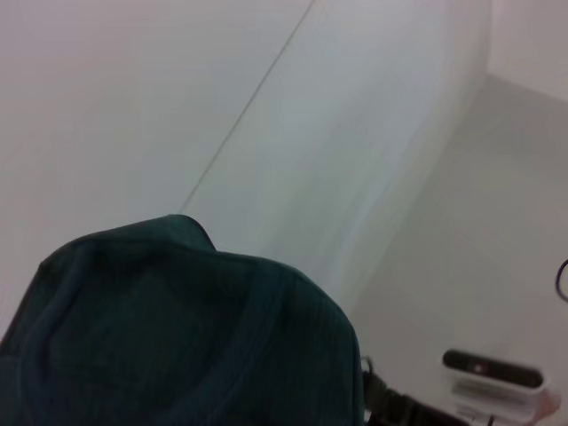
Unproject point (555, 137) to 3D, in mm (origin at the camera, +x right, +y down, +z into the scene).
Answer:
(745, -211, 1470)

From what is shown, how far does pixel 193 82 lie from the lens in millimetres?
600

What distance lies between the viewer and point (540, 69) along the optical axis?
1446mm

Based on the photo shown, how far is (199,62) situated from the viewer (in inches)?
23.35

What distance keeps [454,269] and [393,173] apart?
0.361 m

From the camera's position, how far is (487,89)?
5.023ft

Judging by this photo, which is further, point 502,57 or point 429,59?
point 502,57

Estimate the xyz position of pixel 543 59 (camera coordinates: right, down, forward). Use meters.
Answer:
(0.688, -0.407, 1.418)

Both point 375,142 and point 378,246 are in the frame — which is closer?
point 375,142

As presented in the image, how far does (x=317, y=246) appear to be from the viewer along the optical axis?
1.087m

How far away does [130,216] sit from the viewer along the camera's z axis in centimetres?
61.2

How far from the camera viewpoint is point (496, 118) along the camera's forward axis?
1.512 meters

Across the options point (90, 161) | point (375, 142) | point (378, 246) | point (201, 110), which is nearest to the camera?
point (90, 161)

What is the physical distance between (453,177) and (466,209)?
0.314 feet

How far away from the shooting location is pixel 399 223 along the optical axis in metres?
1.480

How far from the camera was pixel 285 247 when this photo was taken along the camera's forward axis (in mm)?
969

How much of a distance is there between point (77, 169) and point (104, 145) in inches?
1.38

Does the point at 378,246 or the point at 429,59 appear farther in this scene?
the point at 378,246

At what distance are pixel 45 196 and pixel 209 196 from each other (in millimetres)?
242

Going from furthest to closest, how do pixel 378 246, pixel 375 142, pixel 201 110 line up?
pixel 378 246
pixel 375 142
pixel 201 110

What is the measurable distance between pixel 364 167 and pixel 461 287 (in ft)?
1.740

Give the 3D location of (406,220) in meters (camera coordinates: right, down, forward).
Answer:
(0.353, 0.014, 1.496)

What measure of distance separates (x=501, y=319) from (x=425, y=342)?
200 millimetres
